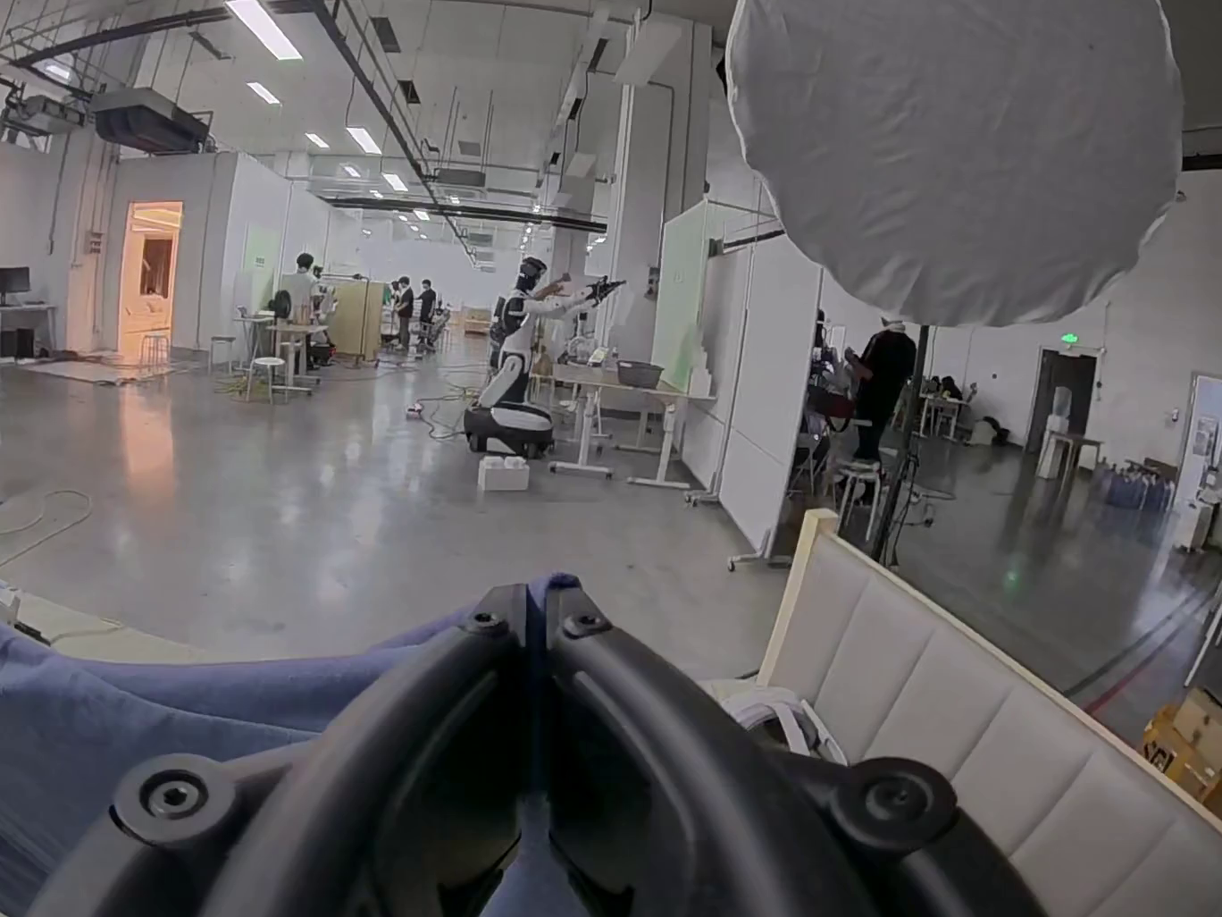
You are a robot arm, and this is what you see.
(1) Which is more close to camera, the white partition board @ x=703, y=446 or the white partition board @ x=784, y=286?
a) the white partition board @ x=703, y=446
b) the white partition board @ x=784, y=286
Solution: b
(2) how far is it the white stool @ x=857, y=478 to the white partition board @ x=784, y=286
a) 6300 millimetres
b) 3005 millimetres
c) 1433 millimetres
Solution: c
